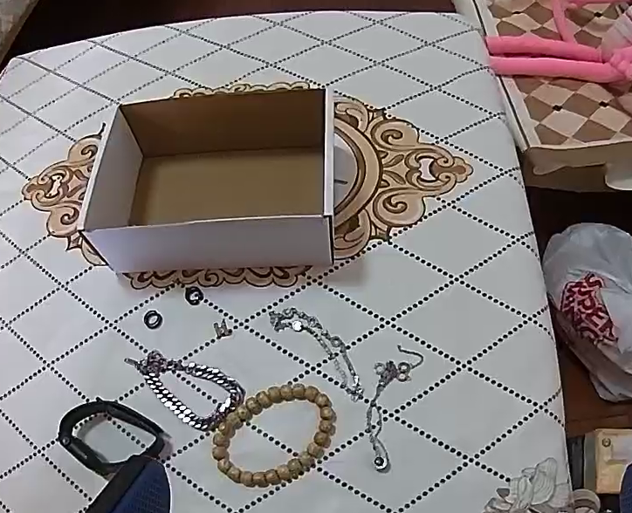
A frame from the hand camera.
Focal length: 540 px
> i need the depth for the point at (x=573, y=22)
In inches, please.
around 33.2 inches
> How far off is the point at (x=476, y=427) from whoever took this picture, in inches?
around 13.5 inches
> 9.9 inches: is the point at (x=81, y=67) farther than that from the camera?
yes
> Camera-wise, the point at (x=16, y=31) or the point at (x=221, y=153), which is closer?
the point at (x=221, y=153)
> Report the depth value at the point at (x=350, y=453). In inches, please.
around 13.5 inches
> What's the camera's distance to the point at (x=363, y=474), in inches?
around 13.2 inches
